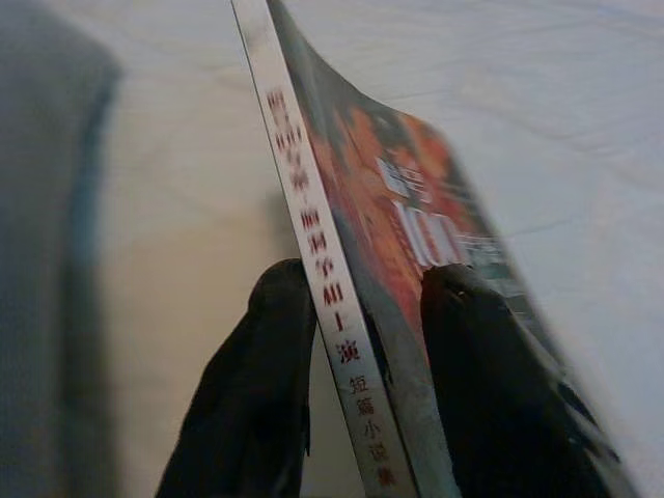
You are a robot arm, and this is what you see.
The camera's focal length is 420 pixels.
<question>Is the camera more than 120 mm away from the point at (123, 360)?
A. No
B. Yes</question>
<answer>B.</answer>
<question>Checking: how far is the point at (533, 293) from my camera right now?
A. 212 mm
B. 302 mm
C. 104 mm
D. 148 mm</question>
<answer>A.</answer>
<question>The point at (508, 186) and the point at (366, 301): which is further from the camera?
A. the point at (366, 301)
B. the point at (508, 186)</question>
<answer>B.</answer>
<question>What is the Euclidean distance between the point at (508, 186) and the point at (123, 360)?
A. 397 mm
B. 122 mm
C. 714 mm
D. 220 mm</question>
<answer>D.</answer>
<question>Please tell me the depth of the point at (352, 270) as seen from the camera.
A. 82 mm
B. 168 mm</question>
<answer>A.</answer>
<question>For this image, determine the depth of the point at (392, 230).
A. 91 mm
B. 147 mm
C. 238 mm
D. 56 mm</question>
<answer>B.</answer>
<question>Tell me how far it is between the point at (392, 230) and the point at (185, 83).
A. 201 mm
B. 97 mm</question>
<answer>A.</answer>
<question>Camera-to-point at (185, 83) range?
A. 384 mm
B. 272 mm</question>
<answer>B.</answer>
